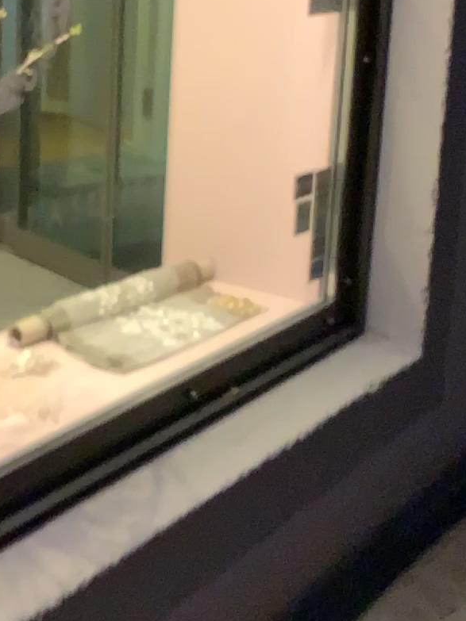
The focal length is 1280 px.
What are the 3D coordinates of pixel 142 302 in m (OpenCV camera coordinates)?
(-0.19, -0.02, 2.67)

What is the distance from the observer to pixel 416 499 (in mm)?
2937

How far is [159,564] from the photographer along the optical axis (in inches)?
79.8

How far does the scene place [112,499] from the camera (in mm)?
2020

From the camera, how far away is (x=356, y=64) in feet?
8.92

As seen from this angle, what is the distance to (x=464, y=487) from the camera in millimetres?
3073

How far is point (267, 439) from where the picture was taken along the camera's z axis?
2.29m

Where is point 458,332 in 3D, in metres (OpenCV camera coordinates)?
(0.50, 0.05, 2.96)

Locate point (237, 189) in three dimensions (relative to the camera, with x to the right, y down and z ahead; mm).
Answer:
(12, -270, 2863)

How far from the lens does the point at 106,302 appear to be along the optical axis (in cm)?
265

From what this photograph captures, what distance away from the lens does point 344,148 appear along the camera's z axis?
2.77m

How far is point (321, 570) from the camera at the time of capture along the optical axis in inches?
101
